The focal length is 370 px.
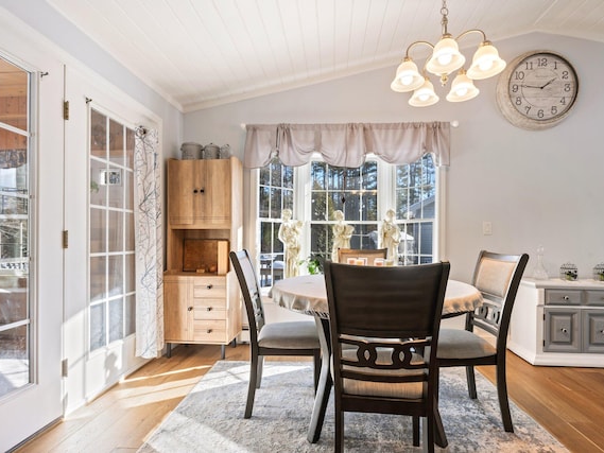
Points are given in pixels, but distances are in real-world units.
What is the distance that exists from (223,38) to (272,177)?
1.41 metres

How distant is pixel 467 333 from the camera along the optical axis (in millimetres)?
2144

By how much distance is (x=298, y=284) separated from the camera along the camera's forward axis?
2107 millimetres

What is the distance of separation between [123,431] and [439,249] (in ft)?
9.36

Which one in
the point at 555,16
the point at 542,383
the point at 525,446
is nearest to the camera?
the point at 525,446

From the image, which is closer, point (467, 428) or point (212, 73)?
point (467, 428)

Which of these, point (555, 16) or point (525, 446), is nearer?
point (525, 446)

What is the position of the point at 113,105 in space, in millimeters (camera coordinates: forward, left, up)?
(2638, 1330, 854)

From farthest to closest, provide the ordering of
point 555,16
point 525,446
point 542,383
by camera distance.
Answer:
point 555,16 > point 542,383 > point 525,446

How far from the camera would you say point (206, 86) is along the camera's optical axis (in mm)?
3395

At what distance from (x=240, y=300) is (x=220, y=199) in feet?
3.28

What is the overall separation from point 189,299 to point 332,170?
1861mm

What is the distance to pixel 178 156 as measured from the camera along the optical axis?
12.1ft

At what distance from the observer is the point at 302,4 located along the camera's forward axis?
243 cm

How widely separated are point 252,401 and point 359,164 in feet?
7.34

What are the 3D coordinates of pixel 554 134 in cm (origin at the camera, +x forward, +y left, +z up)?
(340, -239, 88)

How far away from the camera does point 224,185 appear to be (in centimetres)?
327

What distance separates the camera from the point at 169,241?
10.9ft

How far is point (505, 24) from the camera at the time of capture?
3.23 meters

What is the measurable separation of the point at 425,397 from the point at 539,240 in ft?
8.77

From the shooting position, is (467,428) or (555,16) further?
(555,16)

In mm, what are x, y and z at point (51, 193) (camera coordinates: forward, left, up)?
(2046, 1361, 179)

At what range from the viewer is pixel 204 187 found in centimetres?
329
